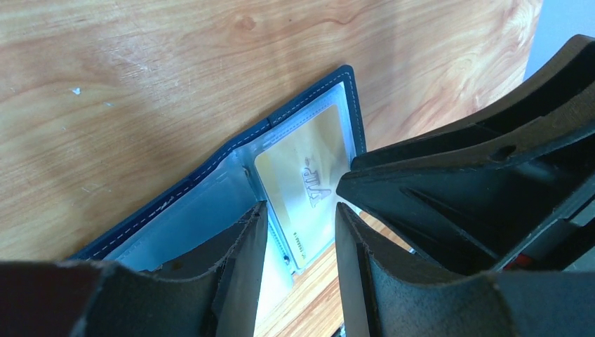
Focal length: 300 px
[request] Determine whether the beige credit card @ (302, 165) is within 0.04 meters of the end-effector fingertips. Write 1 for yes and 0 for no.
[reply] 1
